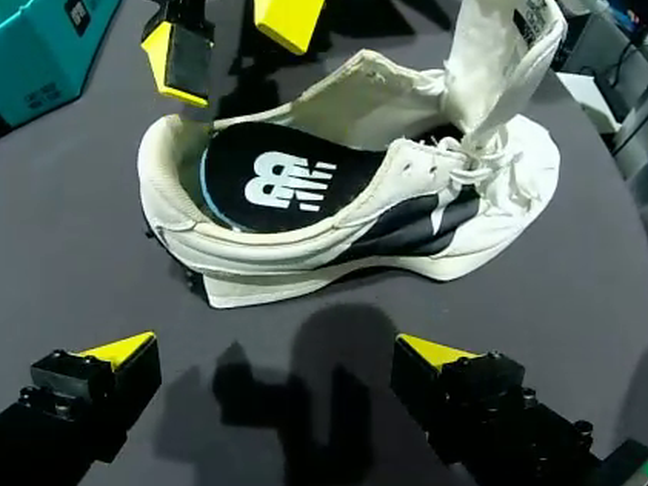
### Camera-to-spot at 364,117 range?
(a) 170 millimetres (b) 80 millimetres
(a) 170 millimetres

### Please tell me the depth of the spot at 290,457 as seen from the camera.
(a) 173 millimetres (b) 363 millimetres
(a) 173 millimetres

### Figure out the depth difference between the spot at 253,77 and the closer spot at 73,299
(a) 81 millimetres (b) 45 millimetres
(a) 81 millimetres

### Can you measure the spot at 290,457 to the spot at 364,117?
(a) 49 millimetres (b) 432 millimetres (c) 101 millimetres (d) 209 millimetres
(d) 209 millimetres

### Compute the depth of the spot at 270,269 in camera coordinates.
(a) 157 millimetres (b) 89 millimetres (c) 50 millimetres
(a) 157 millimetres

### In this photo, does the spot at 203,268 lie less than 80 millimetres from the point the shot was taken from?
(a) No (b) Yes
(a) No

